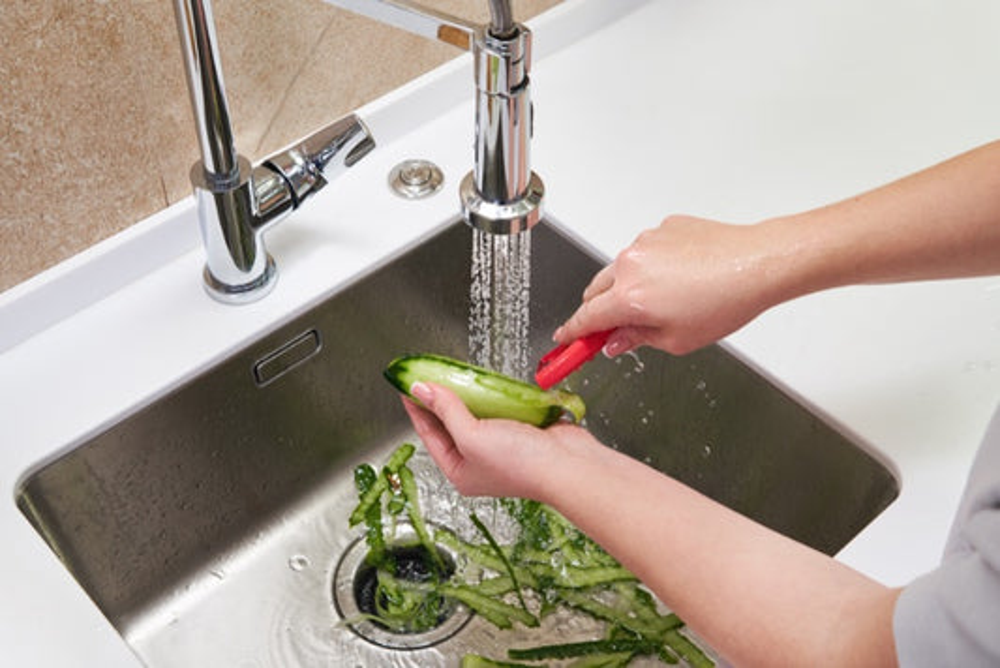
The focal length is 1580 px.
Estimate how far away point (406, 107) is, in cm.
138.0
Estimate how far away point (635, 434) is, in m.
1.373
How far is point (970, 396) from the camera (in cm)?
117.5
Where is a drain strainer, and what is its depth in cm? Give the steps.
Location: (364, 595)
Edges: (336, 567), (460, 629)
Size in the image = √((460 − 336)² + (629 − 567)²) = 139 px
Actual size ≈ 11.4 cm
Depth = focal length × actual size ÷ size in the image = 1580 × 11.4 ÷ 139 = 129.6 cm
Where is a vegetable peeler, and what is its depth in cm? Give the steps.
Location: (569, 359)
Edges: (535, 379), (612, 331)
Size in the image = √((612 − 535)² + (379 − 331)²) = 91 px
Actual size ≈ 6.4 cm
Depth = focal length × actual size ÷ size in the image = 1580 × 6.4 ÷ 91 = 111.1 cm
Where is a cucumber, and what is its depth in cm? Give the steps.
Location: (486, 391)
Edges: (389, 364), (582, 415)
Size in the image = √((582 − 389)² + (415 − 364)²) = 200 px
Actual size ≈ 14.4 cm
Depth = focal length × actual size ÷ size in the image = 1580 × 14.4 ÷ 200 = 113.8 cm
